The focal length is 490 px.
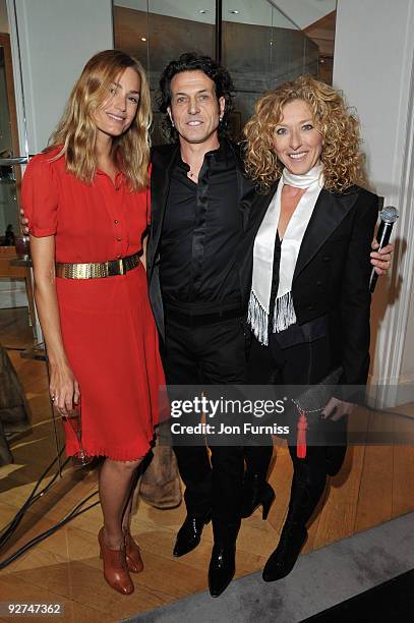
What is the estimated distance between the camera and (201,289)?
1.80 metres

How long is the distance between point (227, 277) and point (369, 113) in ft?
5.69

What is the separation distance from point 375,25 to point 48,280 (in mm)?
2427

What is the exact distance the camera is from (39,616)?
178 centimetres

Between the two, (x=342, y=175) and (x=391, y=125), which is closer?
(x=342, y=175)

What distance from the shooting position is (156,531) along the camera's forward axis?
2.24m

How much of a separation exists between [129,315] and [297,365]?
0.63 m

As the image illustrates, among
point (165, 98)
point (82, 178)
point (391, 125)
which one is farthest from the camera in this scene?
point (391, 125)

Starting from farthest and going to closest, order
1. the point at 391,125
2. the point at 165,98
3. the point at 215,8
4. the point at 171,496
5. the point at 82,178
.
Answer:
1. the point at 215,8
2. the point at 391,125
3. the point at 171,496
4. the point at 165,98
5. the point at 82,178

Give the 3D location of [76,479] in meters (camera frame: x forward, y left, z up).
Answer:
(2.57, 0.68, -0.88)

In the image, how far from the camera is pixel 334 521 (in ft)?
7.53

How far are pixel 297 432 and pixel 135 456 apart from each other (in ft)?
2.01

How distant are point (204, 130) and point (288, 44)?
122 inches

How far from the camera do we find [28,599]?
6.08ft

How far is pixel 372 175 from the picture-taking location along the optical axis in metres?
2.97

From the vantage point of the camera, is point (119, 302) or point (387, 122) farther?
point (387, 122)

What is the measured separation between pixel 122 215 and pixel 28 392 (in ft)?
3.01

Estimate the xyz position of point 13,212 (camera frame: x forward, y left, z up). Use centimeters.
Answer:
(188, 74, 38)

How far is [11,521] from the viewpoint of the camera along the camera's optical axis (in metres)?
2.21

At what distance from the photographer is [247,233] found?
177cm

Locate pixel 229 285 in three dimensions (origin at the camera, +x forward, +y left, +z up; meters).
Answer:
(1.82, -0.08, 0.10)

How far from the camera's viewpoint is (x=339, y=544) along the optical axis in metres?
2.13

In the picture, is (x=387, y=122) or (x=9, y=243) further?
(x=387, y=122)
